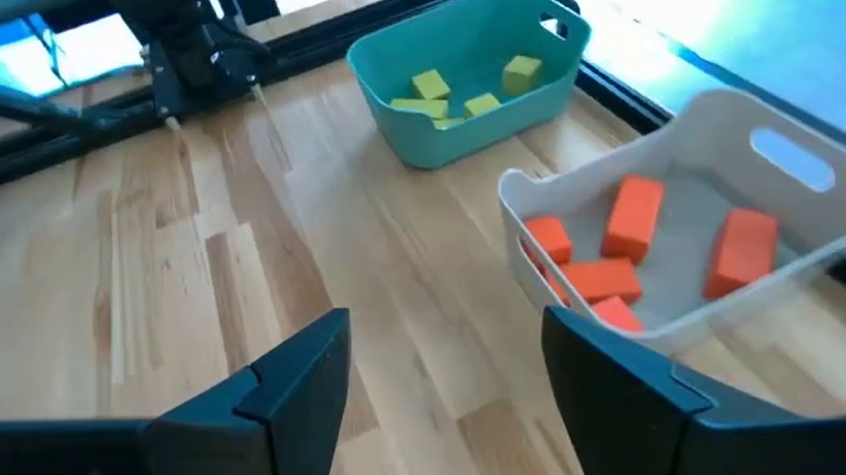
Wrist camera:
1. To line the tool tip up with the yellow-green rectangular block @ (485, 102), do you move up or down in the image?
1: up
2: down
1: up
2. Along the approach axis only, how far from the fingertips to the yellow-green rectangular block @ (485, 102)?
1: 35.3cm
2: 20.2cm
1: 35.3cm
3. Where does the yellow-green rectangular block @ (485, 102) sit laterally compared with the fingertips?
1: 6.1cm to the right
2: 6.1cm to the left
1: 6.1cm to the right
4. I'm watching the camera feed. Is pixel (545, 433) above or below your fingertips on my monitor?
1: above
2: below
2: below
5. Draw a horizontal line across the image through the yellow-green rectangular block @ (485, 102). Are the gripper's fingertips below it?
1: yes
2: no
1: yes
